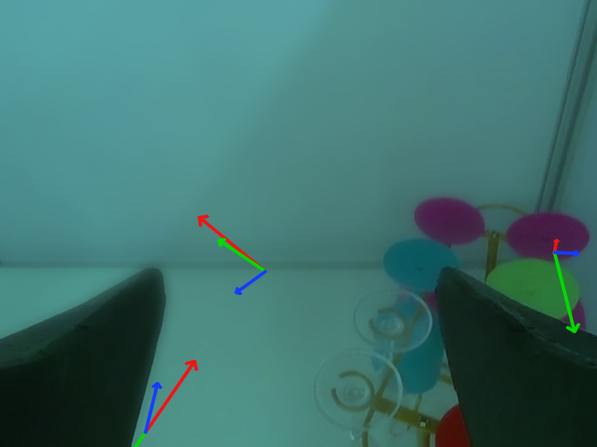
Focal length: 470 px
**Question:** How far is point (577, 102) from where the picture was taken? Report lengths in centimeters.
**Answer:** around 70.3 centimetres

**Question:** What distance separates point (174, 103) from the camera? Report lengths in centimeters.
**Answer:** around 79.5 centimetres

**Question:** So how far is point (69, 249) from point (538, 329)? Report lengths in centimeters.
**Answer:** around 111.3 centimetres

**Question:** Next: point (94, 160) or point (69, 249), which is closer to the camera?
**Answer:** point (94, 160)

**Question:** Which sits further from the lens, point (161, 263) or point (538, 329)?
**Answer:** point (161, 263)

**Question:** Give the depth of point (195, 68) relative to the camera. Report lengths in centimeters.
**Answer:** around 75.1 centimetres

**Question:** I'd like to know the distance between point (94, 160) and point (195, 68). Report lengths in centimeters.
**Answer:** around 28.8 centimetres

